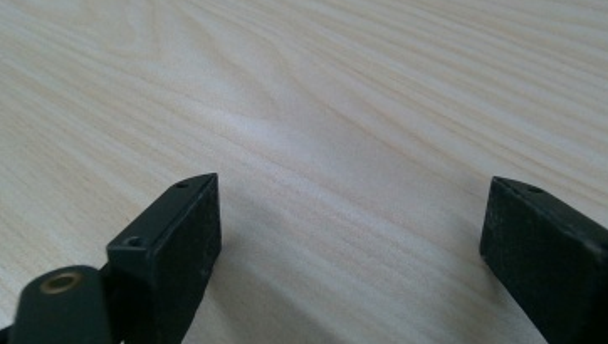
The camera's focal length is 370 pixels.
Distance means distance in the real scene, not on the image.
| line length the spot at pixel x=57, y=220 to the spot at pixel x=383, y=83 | 11.7 centimetres |
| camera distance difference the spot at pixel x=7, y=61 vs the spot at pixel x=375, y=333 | 5.1 centimetres |
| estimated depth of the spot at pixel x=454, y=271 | 10.1 centimetres |
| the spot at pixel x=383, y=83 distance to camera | 13.5 centimetres |
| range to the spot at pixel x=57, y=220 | 11.2 centimetres |
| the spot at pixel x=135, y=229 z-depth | 6.3 centimetres |
